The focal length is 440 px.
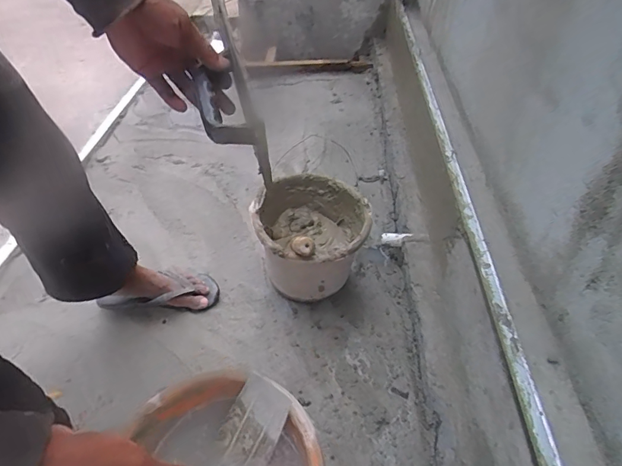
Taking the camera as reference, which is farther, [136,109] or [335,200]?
[136,109]

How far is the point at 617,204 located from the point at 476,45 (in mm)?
649

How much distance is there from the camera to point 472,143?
3.238 ft

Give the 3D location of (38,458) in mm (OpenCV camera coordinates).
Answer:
(-171, 142, 278)

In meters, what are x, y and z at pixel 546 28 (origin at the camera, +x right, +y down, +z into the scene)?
(0.386, -0.334, 0.722)

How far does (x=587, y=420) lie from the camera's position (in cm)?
53.3

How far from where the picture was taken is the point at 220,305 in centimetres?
96.3

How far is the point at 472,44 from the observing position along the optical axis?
103.9cm

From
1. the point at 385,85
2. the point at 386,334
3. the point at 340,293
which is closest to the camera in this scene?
the point at 386,334

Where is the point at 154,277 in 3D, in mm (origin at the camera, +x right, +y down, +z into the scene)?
(-326, 92, 918)

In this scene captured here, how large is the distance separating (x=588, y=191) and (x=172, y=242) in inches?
34.88

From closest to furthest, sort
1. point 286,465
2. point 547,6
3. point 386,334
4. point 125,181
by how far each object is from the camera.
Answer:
1. point 286,465
2. point 547,6
3. point 386,334
4. point 125,181

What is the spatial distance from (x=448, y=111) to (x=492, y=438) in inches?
30.43

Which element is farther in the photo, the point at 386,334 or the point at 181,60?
the point at 386,334

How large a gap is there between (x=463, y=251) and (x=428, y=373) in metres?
0.231

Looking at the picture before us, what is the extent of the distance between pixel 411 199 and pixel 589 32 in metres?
0.589

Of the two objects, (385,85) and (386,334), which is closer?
(386,334)

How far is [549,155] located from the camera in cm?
67.7

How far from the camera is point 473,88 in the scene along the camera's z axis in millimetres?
1015

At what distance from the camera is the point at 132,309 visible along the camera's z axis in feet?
3.096

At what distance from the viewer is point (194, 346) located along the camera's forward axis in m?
0.893

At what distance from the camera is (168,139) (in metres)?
1.475

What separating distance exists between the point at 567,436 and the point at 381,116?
1140 millimetres
